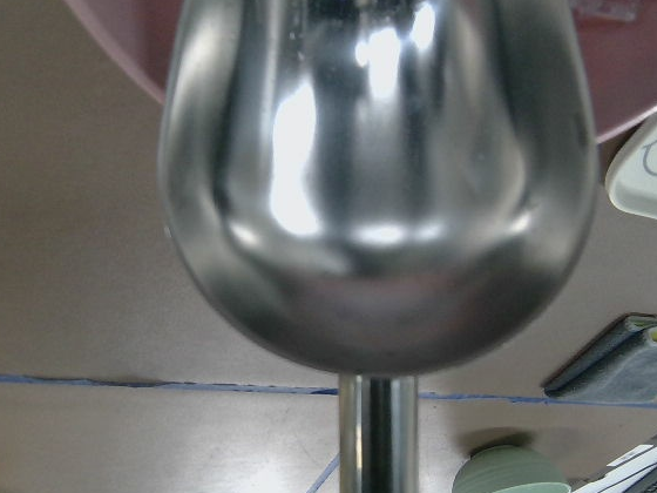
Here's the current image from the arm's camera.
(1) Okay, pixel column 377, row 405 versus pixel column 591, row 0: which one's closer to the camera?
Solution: Pixel column 377, row 405.
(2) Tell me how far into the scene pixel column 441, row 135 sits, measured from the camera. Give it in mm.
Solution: About 82mm.
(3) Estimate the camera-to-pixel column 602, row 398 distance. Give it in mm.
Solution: About 523mm.
